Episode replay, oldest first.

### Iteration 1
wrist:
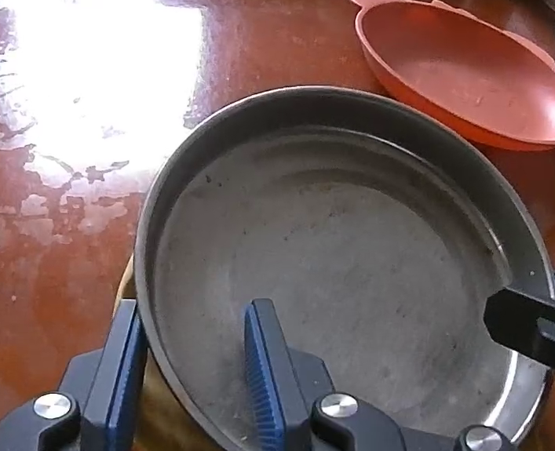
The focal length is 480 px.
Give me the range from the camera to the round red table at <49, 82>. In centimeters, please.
Roughly 22 centimetres.

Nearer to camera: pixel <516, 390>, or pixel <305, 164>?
Pixel <516, 390>.


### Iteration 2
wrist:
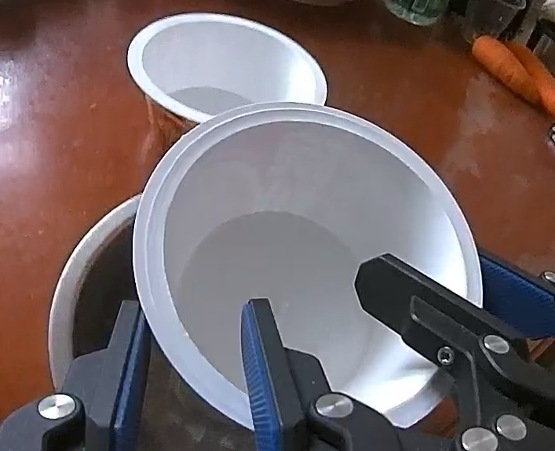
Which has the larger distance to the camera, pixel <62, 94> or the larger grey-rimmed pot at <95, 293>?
Pixel <62, 94>.

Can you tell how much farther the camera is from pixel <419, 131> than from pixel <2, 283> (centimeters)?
Roughly 16 centimetres.


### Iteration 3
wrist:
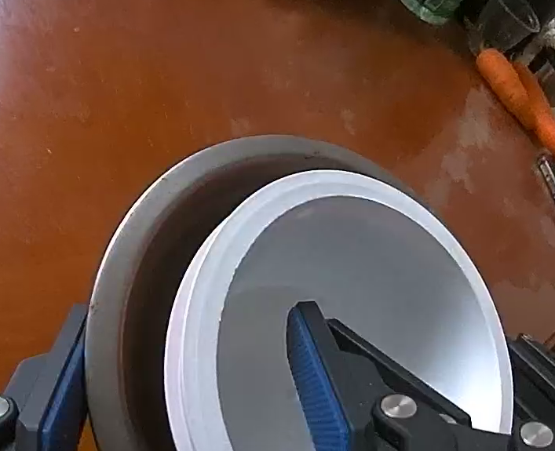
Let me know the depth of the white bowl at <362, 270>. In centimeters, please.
Roughly 15 centimetres.

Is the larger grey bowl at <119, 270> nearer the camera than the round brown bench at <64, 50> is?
Yes.


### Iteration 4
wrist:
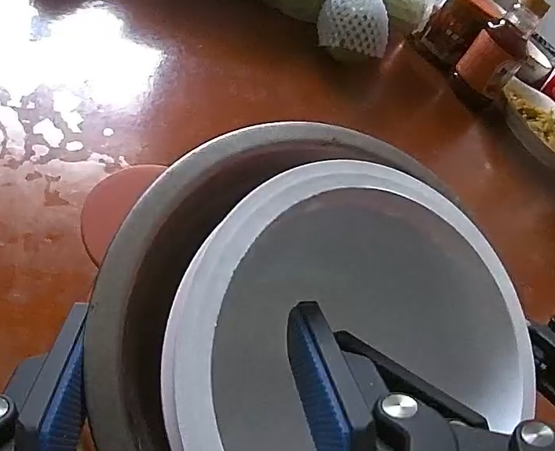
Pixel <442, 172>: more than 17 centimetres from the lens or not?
Yes.

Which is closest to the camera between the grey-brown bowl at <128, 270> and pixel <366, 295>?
The grey-brown bowl at <128, 270>.

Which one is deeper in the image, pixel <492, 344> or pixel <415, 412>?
Pixel <492, 344>.

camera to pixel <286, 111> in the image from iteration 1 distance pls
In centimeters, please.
Roughly 17 centimetres.

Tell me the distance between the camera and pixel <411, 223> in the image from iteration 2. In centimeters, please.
Roughly 17 centimetres.

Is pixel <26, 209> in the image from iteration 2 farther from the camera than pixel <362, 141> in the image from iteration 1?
Yes.

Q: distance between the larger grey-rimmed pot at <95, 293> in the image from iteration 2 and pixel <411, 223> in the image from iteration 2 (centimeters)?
Roughly 12 centimetres.

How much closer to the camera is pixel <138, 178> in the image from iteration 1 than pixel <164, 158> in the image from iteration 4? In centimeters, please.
6 centimetres.

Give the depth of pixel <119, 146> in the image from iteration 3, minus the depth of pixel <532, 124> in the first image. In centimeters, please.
-7 centimetres.

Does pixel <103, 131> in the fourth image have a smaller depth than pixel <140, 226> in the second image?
No.

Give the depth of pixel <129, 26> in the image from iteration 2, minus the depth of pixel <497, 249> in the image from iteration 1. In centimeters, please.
17 centimetres.

